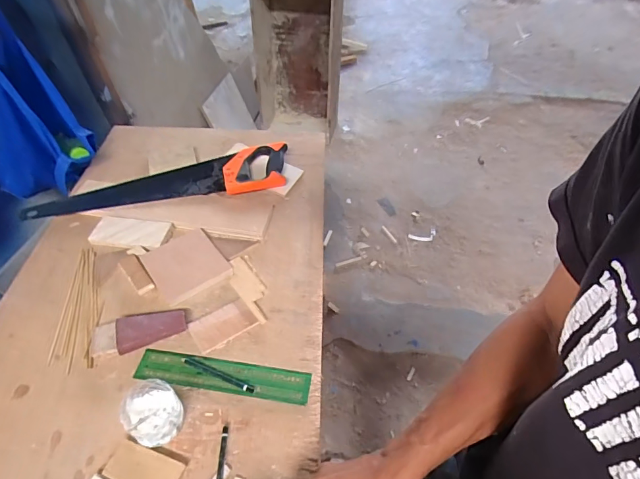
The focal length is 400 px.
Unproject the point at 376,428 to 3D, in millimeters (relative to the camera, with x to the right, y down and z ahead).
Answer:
(184, 620, 1299)

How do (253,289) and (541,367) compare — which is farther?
(253,289)

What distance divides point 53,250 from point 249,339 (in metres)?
0.41

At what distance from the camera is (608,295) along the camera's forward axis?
0.26 m

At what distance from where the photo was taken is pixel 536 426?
31.2 cm

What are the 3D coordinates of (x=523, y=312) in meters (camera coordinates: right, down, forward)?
(0.197, 0.071, 0.384)

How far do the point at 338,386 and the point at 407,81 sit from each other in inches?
82.22

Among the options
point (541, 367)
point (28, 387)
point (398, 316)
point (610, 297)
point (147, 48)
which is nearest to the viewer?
point (610, 297)

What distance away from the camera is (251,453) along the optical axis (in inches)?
20.20

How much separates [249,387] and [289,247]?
0.856 ft

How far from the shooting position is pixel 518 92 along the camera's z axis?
2498 mm

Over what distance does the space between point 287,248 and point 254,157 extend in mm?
243

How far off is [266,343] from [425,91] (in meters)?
2.35

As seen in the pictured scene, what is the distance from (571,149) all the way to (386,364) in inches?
62.30

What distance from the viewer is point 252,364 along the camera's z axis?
0.59 metres

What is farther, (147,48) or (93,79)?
(147,48)

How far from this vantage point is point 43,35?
37.68 inches

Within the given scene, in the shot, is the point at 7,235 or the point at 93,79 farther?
the point at 93,79

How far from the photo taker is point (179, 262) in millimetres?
687

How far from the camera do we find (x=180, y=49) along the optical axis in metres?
1.50

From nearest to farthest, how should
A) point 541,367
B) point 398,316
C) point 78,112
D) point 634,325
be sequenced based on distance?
point 634,325
point 541,367
point 78,112
point 398,316

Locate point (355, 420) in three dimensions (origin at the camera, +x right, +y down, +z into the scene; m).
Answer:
(0.118, 0.595, 1.306)

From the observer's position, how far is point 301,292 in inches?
26.60
